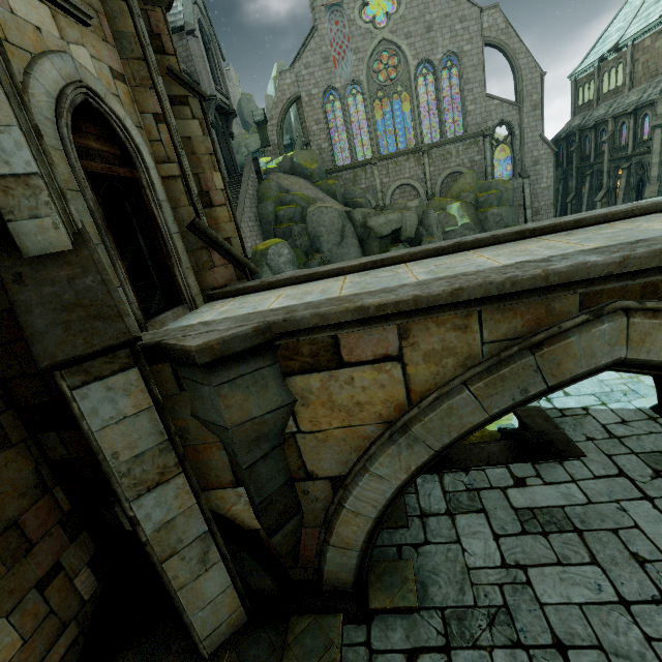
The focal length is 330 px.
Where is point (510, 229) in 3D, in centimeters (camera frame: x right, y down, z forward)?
(376, -213, 693)

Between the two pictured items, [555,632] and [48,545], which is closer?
[555,632]

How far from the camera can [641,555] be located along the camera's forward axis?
527 cm

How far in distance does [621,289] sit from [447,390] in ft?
7.09

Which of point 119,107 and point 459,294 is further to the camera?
point 119,107

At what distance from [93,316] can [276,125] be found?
35.5m

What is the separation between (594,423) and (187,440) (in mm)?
9193

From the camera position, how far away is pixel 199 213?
24.2ft

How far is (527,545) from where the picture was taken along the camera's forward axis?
5.79 meters

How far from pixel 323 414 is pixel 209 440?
1.79 meters

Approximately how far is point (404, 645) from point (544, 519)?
3.36m

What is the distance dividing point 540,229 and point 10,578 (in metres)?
10.5

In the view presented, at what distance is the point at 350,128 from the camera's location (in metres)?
32.4

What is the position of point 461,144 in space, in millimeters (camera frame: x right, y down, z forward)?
(12545, -17900, 31734)

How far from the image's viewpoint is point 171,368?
14.9ft

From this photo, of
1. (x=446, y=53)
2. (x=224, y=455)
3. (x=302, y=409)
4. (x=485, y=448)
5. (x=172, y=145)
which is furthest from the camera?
(x=446, y=53)

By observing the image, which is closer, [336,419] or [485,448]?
[336,419]

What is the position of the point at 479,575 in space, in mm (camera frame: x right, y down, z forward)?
(2470, 4071, 5508)

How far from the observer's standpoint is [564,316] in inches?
149

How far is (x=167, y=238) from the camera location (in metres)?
6.66

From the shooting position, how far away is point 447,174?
3259 centimetres

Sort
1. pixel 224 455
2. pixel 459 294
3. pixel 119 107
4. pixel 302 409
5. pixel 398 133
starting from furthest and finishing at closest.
pixel 398 133, pixel 119 107, pixel 224 455, pixel 302 409, pixel 459 294

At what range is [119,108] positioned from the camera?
19.4 feet
